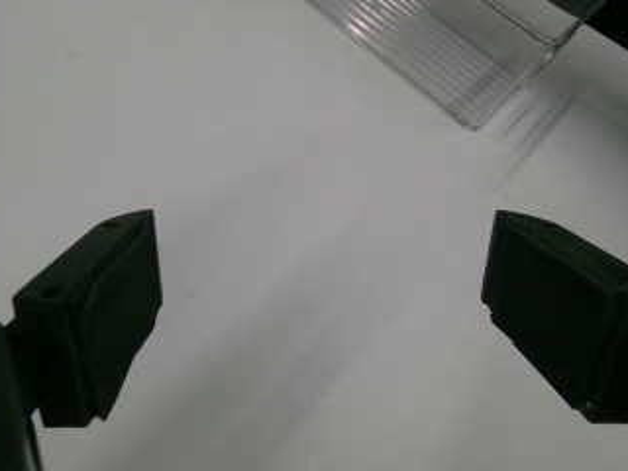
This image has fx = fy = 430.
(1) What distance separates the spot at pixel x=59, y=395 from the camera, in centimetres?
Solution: 6.9
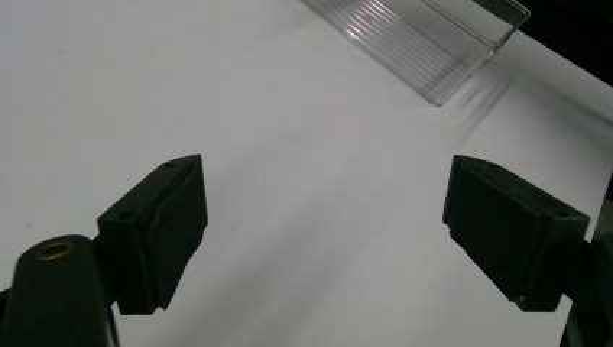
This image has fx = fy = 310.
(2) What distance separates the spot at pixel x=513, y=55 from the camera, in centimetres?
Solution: 39.1
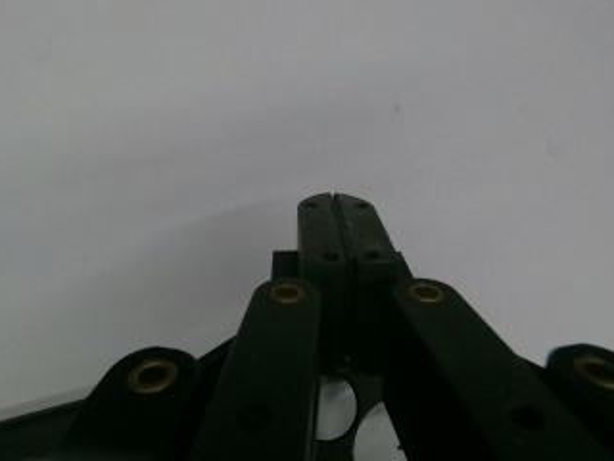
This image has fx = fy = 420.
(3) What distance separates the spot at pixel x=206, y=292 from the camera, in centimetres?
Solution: 13.3
